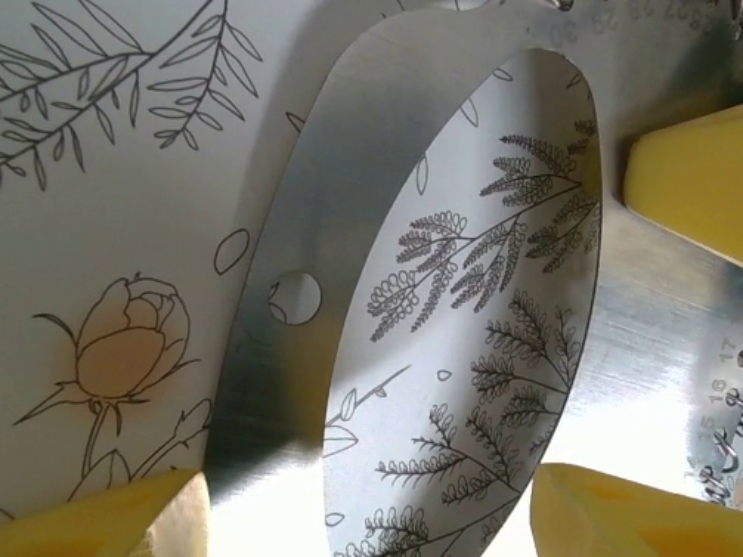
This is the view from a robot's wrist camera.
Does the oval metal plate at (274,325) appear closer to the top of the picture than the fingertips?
Yes.
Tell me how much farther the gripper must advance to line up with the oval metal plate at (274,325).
About 1.7 cm, forward only.
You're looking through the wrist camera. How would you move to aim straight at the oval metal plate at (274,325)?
Roughly 1.7 cm to the left and 2.1 cm up.
